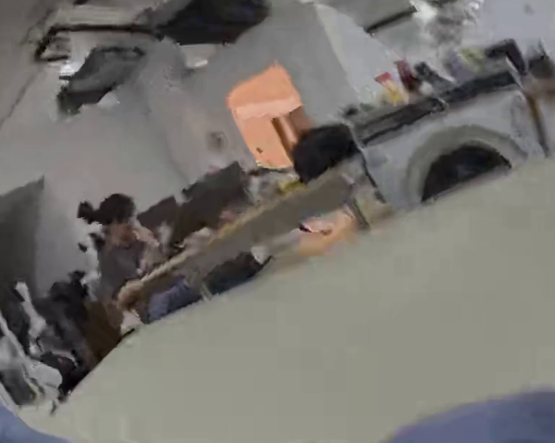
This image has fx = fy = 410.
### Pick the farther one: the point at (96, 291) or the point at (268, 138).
The point at (268, 138).

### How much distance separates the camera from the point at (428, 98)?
1.27 m.

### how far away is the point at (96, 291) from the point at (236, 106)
3.55 m.

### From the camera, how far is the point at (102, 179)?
5.66 m.

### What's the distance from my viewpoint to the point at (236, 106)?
6.76 m.

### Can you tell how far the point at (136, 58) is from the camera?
6.02 m.

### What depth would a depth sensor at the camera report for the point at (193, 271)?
1.75 m.

